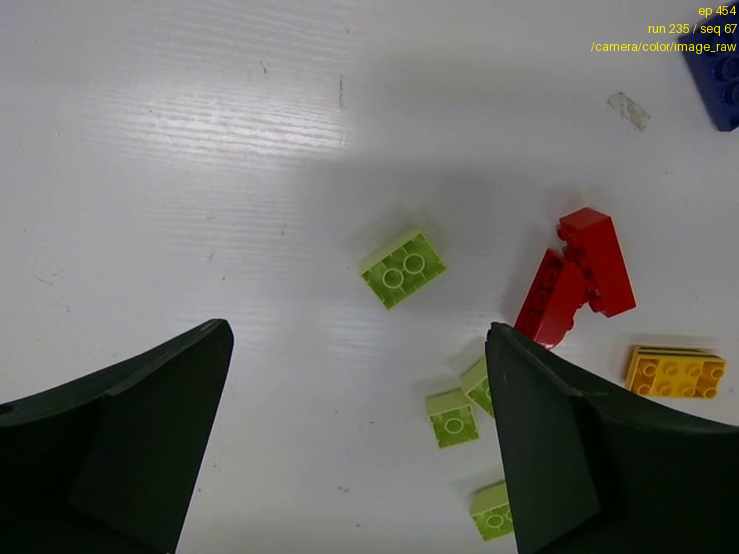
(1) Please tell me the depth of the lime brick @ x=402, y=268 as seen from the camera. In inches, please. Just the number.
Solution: 11.1
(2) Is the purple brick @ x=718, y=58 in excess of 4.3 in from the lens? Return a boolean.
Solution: True
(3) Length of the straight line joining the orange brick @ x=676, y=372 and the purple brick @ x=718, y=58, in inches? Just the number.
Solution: 7.8
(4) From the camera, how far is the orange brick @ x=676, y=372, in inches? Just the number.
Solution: 12.2
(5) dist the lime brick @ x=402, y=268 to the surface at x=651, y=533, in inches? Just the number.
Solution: 8.9
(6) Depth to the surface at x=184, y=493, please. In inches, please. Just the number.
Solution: 4.6
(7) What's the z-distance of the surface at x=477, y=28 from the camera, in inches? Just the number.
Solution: 10.1
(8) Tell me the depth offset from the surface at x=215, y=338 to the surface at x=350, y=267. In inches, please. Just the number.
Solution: 6.5
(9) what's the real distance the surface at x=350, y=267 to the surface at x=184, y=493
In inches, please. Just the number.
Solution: 7.9
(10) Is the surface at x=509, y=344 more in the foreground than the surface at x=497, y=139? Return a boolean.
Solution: True
